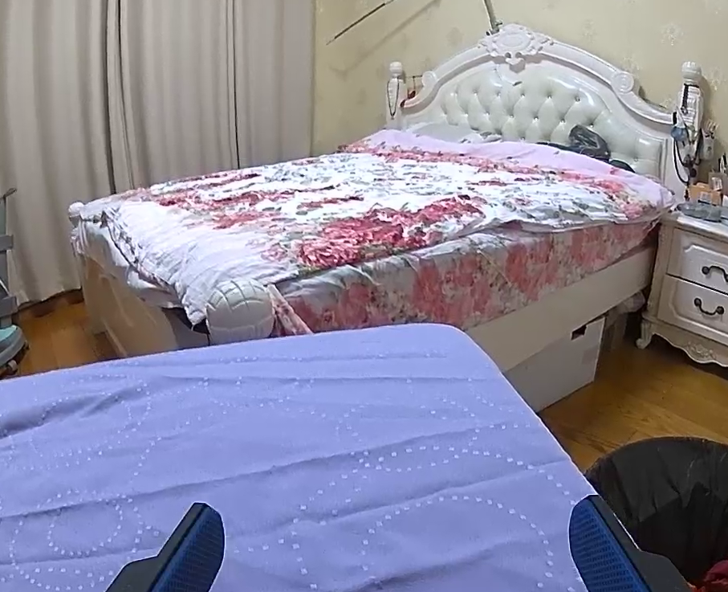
Please determine how far apart the spot at pixel x=315, y=468 and the lilac tablecloth @ x=229, y=450 are.
1. 7 cm 2. 13 cm 3. 24 cm 4. 4 cm
1
Now find how far the spot at pixel x=136, y=118 is from the spot at pixel x=498, y=222.
1. 449 cm 2. 238 cm
2
Tell me the distance from the viewpoint to the spot at pixel x=384, y=588.
1. 47 cm 2. 21 cm
2
